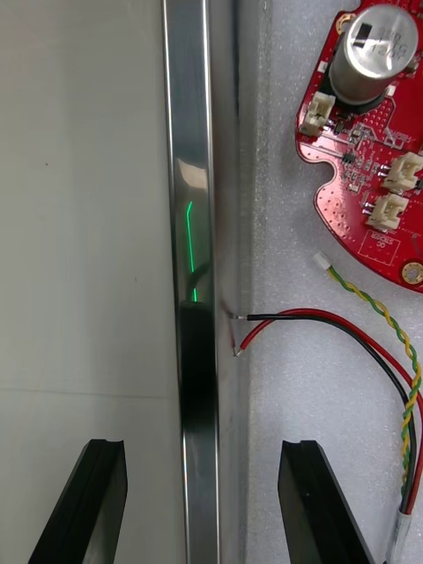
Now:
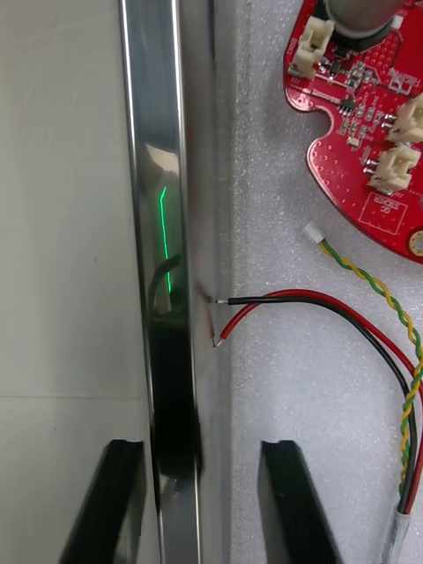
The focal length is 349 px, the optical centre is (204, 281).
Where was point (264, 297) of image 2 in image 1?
[279, 314]
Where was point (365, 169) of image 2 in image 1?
[363, 210]
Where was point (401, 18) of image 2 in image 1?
[394, 87]
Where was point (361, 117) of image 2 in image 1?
[361, 168]
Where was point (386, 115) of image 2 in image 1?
[381, 166]
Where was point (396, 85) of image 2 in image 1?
[390, 141]
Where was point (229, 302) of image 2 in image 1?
[248, 318]
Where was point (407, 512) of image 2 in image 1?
[408, 512]
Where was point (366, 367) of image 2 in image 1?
[369, 379]
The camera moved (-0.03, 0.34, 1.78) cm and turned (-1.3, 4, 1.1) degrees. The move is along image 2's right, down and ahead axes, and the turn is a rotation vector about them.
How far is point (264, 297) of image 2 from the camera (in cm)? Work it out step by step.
Match in image 1: (279, 314)
Lens distortion: small
Without the rotation = (279, 314) rotated by (1.3, -4, -1.1) degrees = (254, 304)
Disparity in x = 254 - 264 = -10 px
Pixels from centre = 254 - 204 = 50 px
Depth = (focal length * move right - pixels from centre * move ahead) / disparity = (349 * (-0.03) - 50 * 1.78) / (-10) = (-10.47 - 89) / (-10) = -99.47 / (-10) = 9.9 cm
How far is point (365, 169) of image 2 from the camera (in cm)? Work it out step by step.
Match in image 1: (363, 210)
Lens distortion: small
Without the rotation = (363, 210) rotated by (1.3, -4, -1.1) degrees = (334, 201)
Disparity in y = 201 - 169 = 32 px
Pixels from centre = 201 - 281 = -80 px
Depth = (focal length * move down - pixels from centre * move ahead) / disparity = (349 * 0.34 - (-80) * 1.78) / 32 = (118.66 - (-142.4)) / 32 = 261.06 / 32 = 8.2 cm
